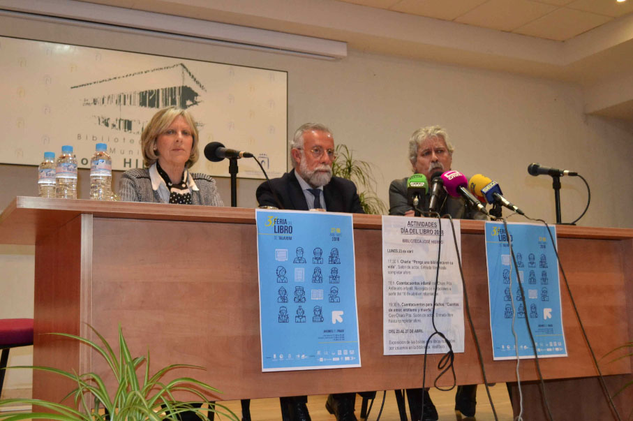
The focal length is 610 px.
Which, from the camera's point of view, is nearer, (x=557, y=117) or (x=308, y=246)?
(x=308, y=246)

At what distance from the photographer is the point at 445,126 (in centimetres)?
522

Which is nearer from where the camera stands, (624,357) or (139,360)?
(139,360)

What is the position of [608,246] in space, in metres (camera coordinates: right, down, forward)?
(0.94, 0.12, 1.95)

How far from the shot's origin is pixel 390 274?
157 centimetres

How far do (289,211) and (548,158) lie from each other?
475 cm

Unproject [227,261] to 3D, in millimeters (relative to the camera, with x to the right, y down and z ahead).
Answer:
(-210, 120, 1431)

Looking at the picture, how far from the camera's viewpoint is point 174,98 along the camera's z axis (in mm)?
4203

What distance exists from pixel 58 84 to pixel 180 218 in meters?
2.96

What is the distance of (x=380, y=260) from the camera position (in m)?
1.60

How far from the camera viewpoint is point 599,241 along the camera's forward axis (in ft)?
6.34

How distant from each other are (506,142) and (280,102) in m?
2.19

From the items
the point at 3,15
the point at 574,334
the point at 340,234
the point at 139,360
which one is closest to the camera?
the point at 139,360

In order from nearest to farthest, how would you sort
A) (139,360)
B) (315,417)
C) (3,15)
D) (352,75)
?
(139,360)
(315,417)
(3,15)
(352,75)

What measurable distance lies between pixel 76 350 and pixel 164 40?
3390 mm

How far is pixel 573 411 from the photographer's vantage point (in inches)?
80.6

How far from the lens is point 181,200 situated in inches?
91.9

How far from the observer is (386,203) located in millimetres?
4973

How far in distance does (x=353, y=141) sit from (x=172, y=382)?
3871mm

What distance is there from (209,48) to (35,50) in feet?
3.75

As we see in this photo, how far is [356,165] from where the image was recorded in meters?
4.79

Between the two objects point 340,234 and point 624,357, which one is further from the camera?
point 624,357

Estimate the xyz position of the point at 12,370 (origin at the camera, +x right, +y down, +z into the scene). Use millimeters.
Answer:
(-1846, 972, 3703)
